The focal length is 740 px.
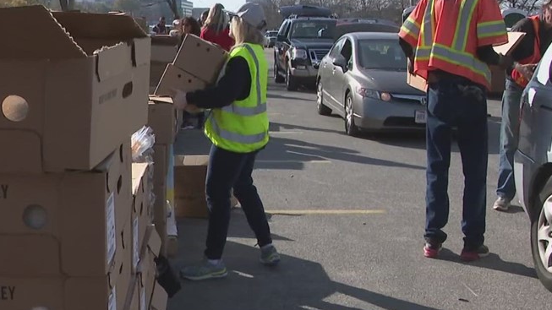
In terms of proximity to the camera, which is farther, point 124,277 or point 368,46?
point 368,46

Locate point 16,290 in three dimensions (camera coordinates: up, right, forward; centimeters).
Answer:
(-34, -65, 186)

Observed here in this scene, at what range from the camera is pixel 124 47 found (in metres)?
2.07

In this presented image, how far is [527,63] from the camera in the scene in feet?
22.7

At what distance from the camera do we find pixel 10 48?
169cm

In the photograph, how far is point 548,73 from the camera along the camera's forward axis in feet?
16.7

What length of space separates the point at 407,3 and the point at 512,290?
120 feet

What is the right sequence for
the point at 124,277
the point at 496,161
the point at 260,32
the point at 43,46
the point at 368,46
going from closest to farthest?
the point at 43,46
the point at 124,277
the point at 260,32
the point at 496,161
the point at 368,46

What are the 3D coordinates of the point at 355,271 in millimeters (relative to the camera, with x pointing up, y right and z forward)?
(-807, 548, 5205)

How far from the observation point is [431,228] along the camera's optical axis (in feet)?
17.9

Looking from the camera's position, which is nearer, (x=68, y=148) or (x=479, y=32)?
(x=68, y=148)

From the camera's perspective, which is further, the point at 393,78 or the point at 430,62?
the point at 393,78

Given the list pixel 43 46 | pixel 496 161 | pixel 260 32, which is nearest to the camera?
pixel 43 46

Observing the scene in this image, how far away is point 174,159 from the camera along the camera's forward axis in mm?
6305

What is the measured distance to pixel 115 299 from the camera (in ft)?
6.69

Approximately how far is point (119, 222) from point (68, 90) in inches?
21.6

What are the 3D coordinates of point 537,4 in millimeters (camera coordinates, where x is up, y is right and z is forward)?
(3843, 6656, 19116)

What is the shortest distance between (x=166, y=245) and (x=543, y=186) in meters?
2.56

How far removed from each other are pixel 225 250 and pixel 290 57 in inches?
559

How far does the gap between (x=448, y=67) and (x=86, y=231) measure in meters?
3.84

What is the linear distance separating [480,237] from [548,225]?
637 millimetres

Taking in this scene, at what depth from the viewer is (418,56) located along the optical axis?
541 cm

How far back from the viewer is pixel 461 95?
5.22 m
